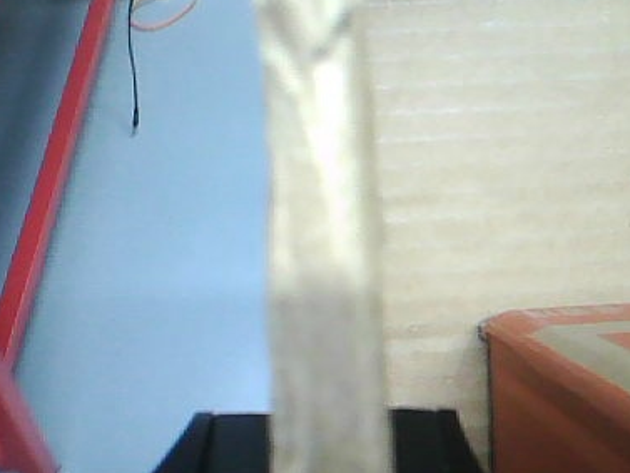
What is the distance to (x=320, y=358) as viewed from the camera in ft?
0.262

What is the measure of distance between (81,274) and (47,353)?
10.9cm

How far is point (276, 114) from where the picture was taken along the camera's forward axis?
0.081 m

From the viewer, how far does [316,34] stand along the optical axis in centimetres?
7.9

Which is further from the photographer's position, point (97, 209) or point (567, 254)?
point (97, 209)

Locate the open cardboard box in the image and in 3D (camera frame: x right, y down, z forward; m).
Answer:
(595, 119), at (0.087, -0.036, 0.257)

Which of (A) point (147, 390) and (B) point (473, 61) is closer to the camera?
(B) point (473, 61)

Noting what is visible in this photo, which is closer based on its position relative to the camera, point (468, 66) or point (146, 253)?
point (468, 66)

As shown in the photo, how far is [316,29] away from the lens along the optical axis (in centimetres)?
7.9

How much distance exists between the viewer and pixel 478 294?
0.839ft

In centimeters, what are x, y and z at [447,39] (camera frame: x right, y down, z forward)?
(4.1, -6.1, 25.4)

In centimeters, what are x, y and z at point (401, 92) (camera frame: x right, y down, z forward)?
(2.7, -4.4, 25.5)

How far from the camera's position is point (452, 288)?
0.838 ft

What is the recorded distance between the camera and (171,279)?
1.103 m

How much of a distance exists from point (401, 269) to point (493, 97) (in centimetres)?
6.0

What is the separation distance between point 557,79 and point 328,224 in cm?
19.6

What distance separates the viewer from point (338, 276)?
80mm

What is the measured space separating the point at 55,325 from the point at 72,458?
170 mm
